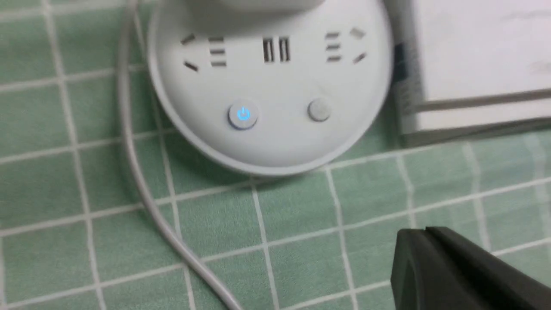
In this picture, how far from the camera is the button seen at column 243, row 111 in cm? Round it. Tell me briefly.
That's 21 cm.
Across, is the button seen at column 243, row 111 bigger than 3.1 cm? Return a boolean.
false
